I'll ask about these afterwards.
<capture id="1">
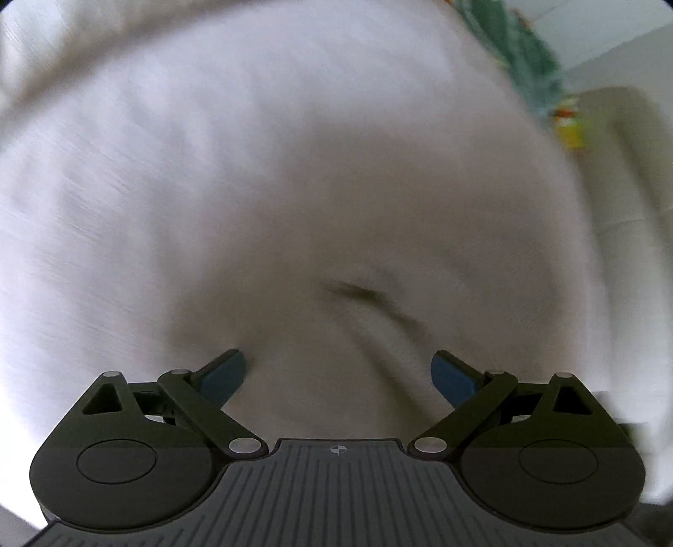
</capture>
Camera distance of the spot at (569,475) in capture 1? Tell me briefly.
Roughly 0.040m.
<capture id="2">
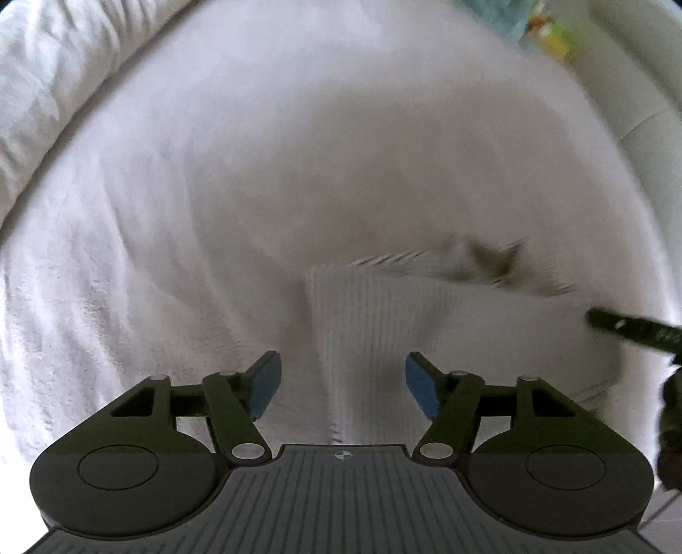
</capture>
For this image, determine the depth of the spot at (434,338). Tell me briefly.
About 0.187m.
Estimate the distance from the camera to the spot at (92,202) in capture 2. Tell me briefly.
I'd say 0.159m.
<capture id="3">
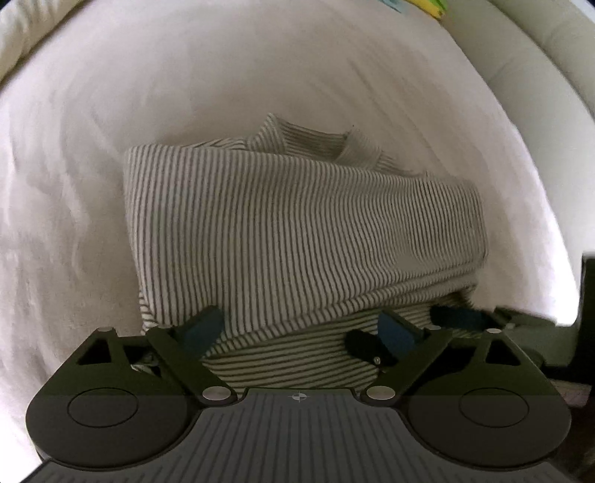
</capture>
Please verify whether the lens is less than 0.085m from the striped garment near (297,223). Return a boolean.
False
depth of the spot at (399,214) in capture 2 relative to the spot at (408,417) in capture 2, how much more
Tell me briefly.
0.065m.
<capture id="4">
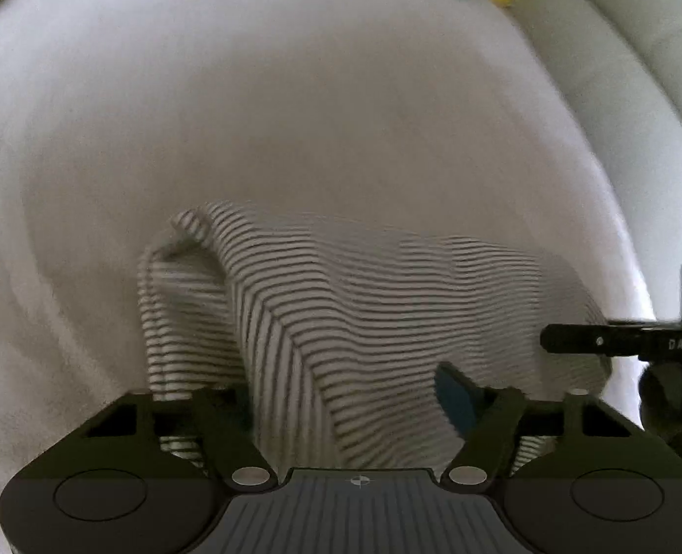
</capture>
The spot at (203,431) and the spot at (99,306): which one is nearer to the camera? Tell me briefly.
The spot at (203,431) is the nearer one.
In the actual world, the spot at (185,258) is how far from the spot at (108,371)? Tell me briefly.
Just about 0.060m.
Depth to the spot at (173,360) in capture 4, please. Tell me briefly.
0.126m or so.
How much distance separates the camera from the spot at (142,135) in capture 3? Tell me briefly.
Roughly 0.177m.
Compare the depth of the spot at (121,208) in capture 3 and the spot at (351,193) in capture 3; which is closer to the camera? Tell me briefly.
The spot at (121,208) in capture 3 is closer.
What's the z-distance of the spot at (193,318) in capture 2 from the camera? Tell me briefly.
Approximately 0.166m.
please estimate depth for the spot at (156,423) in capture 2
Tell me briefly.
Somewhere near 0.064m.
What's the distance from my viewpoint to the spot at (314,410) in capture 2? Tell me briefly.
It's 0.168m away.
